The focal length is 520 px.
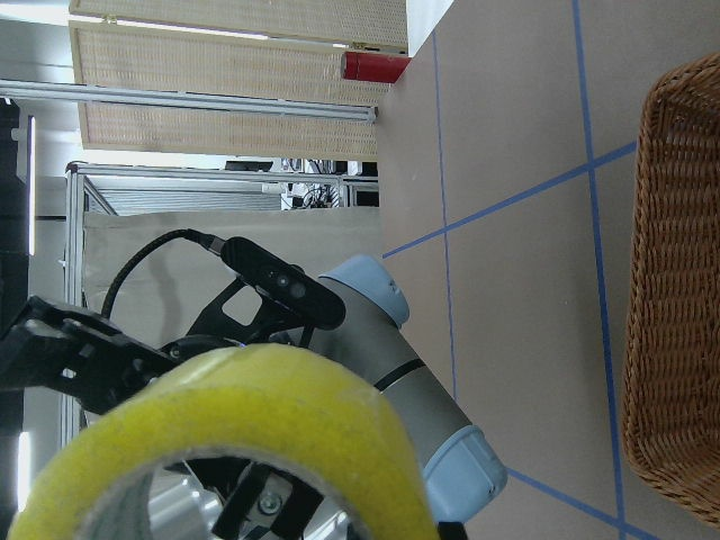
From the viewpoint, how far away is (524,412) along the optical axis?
74.6 cm

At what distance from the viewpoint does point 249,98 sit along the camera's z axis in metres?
1.298

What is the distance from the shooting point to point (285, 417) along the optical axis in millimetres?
88

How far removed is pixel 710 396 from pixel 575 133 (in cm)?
33.3

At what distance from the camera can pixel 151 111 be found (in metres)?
1.742

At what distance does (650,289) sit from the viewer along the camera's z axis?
17.74 inches

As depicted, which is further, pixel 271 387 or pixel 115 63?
pixel 115 63

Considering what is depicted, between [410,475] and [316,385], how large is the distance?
0.92 inches

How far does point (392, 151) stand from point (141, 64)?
3.063 ft

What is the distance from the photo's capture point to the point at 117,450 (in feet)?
0.296

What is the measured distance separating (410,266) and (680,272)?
75.3cm

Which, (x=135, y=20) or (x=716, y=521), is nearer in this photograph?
(x=716, y=521)

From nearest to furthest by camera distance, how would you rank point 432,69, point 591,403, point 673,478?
point 673,478, point 591,403, point 432,69

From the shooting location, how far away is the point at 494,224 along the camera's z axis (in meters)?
0.815

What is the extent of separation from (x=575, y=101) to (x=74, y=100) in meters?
1.156

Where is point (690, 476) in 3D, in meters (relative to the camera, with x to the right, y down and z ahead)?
(0.273, 0.172, 0.427)

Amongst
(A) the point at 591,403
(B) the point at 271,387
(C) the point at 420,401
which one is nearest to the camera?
(B) the point at 271,387

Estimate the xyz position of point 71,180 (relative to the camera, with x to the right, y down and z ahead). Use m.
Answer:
(-0.970, -0.295, 1.741)

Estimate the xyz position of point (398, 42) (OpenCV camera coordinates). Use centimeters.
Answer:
(13.8, -80.9, 185.6)

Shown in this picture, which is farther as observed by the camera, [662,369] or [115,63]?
[115,63]

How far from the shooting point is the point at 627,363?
1.507 feet

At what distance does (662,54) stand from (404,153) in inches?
28.56

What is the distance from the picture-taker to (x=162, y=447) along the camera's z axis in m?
0.090
